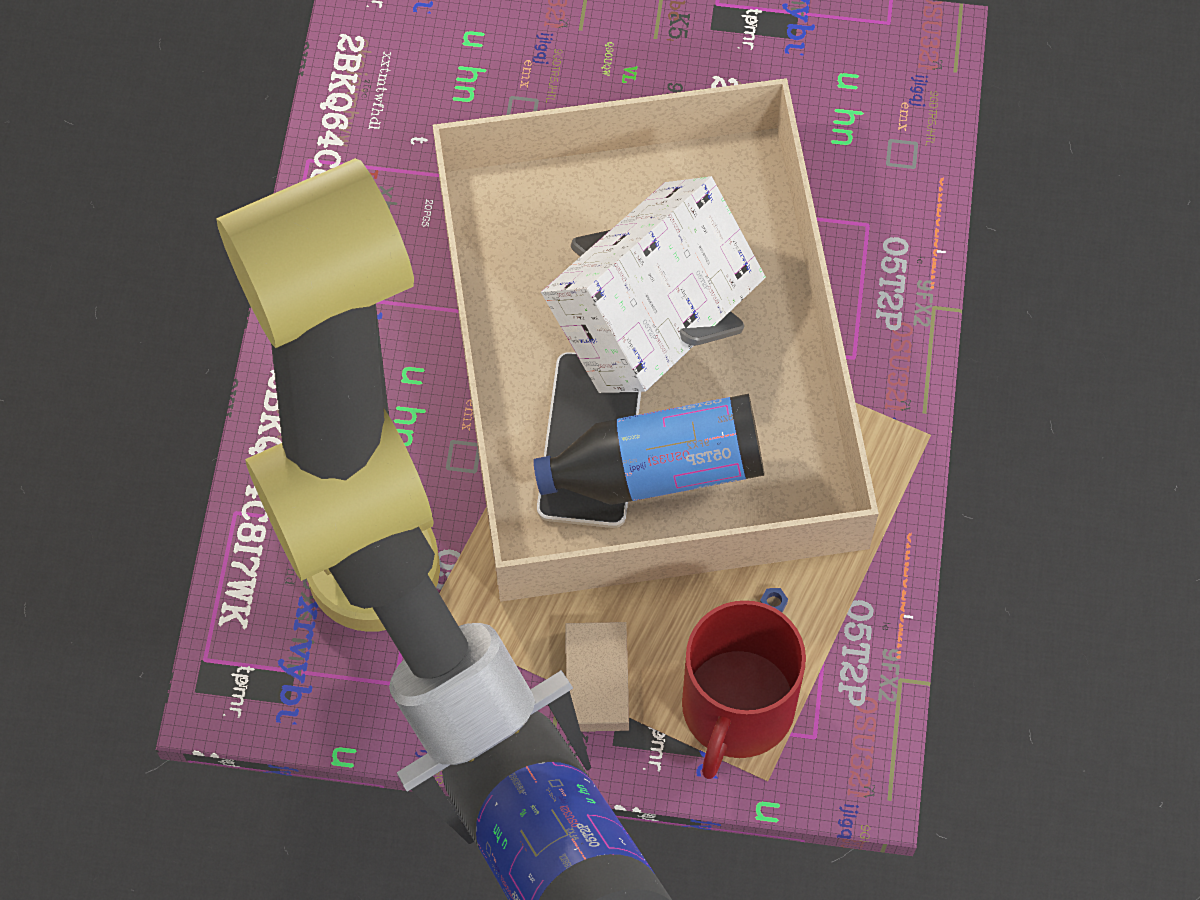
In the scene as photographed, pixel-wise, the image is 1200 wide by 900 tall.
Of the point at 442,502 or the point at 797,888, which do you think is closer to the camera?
the point at 442,502

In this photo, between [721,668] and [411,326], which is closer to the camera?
[721,668]

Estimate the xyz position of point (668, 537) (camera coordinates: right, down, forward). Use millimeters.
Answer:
(55, 70, 2043)

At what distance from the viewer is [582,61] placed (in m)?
2.23

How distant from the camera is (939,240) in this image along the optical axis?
7.073 feet

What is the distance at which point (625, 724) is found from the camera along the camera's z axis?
1965 millimetres

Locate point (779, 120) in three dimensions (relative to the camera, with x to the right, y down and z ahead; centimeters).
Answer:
(15.4, -28.3, 217.6)

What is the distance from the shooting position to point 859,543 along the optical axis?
6.647 ft

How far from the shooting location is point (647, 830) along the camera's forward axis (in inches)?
101.72

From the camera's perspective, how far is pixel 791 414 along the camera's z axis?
208.6 cm

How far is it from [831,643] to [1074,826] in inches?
27.10

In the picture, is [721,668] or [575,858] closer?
[575,858]

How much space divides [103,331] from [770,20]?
3.074 feet

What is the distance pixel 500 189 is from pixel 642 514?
32.4cm

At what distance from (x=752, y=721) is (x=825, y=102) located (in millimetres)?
606

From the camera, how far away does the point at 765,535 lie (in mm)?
1979

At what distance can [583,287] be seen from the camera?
197.8 centimetres
